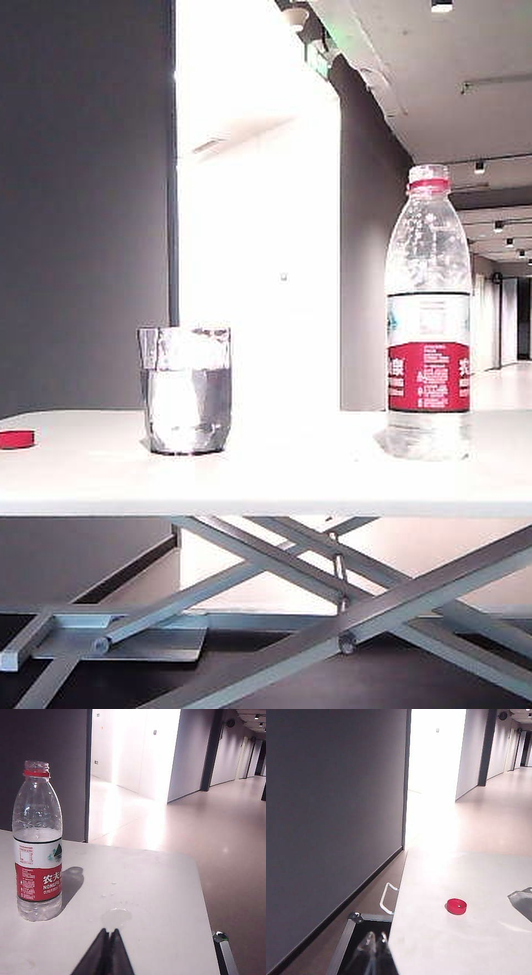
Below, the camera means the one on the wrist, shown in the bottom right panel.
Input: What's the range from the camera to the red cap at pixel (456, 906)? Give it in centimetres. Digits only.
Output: 43
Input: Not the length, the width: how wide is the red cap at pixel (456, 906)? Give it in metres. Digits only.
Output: 0.03
